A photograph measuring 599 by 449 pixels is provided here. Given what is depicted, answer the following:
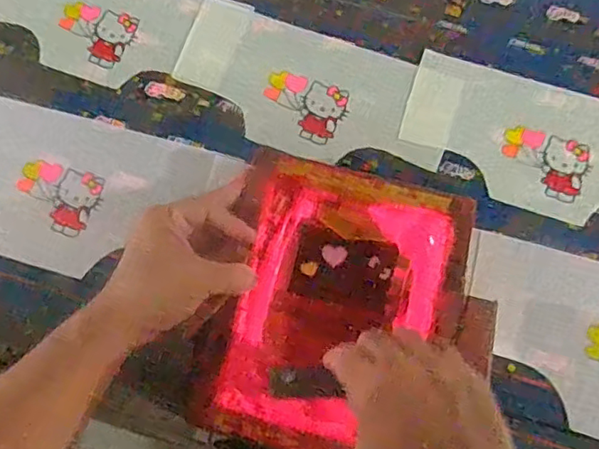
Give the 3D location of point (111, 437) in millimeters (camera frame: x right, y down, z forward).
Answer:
(-146, 166, 434)

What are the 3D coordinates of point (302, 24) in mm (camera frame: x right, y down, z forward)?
(3, -211, 584)

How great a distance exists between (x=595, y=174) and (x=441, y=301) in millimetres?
213

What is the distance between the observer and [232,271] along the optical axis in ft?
1.500

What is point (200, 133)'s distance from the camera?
1.829 feet

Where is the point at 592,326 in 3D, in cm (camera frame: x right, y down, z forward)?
(26.5, 9.2, 52.8)

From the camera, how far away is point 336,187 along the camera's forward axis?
51.8 cm

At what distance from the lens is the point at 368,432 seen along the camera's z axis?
36.5 centimetres

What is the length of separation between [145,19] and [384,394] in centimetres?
44.7

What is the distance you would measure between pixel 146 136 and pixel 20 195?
13.5 centimetres

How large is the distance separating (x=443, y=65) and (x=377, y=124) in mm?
96

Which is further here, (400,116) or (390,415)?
(400,116)

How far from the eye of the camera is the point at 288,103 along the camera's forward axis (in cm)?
56.5

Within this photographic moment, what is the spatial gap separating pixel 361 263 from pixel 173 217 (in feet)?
0.598

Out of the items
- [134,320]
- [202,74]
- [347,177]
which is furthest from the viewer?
[202,74]

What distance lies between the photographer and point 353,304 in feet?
1.718

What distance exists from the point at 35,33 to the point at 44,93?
3.00 inches

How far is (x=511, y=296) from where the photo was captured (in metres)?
0.530

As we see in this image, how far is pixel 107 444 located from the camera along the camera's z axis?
432 millimetres

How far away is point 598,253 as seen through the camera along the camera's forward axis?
547mm

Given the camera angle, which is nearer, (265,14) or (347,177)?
(347,177)

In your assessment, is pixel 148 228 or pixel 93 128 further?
pixel 93 128

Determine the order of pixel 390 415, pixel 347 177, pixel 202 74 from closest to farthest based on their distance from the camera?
pixel 390 415, pixel 347 177, pixel 202 74
